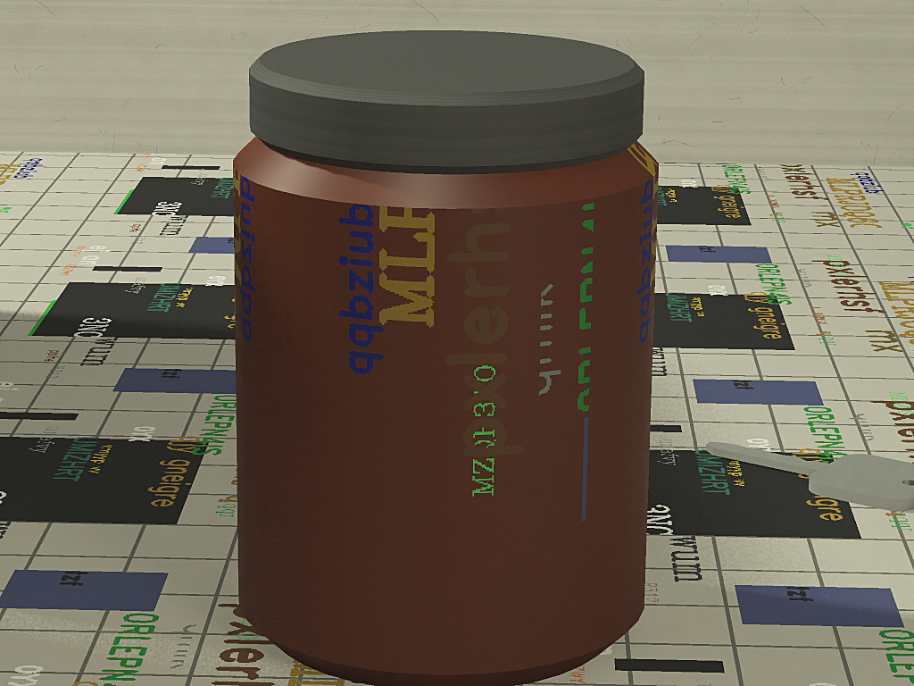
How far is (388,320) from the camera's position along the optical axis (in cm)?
46.8

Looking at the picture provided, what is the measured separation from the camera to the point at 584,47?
511 mm

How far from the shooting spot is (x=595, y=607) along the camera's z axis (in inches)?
19.52

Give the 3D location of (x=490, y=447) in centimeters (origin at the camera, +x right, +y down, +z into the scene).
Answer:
(0.6, 1.9, 47.5)

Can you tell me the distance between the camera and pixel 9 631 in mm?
520

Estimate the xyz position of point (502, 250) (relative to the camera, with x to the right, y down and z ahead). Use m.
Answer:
(0.008, -0.017, 0.465)

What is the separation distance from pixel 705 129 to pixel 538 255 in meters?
0.512

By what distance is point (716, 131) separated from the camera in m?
0.969

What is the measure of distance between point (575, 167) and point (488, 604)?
8.3cm

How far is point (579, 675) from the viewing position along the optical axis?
0.502 m

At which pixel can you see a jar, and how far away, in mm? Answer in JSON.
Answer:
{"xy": [444, 354], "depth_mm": 469}

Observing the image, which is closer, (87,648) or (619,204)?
(619,204)

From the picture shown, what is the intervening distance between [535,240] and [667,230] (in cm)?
40.4

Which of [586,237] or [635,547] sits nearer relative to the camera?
[586,237]

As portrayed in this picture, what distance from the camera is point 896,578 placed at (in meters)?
0.554

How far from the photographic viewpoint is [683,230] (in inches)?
34.07

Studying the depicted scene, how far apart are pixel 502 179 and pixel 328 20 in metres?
0.508
